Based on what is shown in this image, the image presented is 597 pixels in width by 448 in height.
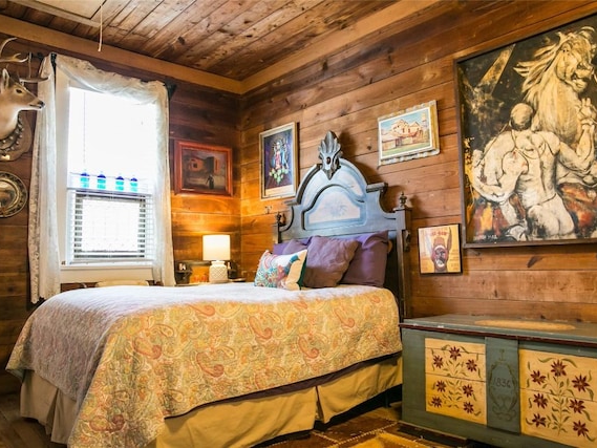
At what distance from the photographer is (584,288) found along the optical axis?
7.86ft

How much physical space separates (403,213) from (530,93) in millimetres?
1053

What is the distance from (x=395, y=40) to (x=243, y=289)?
2121 millimetres

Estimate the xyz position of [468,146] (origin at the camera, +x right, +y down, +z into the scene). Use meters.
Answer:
(1.07, -0.49, 2.91)

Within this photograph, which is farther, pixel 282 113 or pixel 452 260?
pixel 282 113

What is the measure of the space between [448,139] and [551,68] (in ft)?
2.33

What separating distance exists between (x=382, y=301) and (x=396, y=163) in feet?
3.44

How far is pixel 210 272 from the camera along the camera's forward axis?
14.1ft

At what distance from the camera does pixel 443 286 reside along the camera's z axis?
3025mm

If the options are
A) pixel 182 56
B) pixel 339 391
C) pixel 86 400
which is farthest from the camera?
pixel 182 56

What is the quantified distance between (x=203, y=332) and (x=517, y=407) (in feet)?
4.83

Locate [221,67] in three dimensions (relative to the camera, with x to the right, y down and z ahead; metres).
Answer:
(-0.76, -1.55, 4.62)

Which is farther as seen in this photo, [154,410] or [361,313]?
[361,313]

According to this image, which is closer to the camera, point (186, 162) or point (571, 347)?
point (571, 347)

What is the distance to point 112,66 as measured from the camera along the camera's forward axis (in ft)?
13.7

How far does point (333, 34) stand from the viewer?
12.8 ft

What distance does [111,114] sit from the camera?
413cm

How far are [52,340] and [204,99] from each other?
294cm

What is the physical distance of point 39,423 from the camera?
8.96 feet

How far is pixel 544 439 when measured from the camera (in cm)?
202

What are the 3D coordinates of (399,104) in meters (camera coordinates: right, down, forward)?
(0.73, -0.87, 3.37)

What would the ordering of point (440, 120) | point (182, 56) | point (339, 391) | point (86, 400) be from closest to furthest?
point (86, 400), point (339, 391), point (440, 120), point (182, 56)

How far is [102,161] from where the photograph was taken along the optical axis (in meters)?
4.04
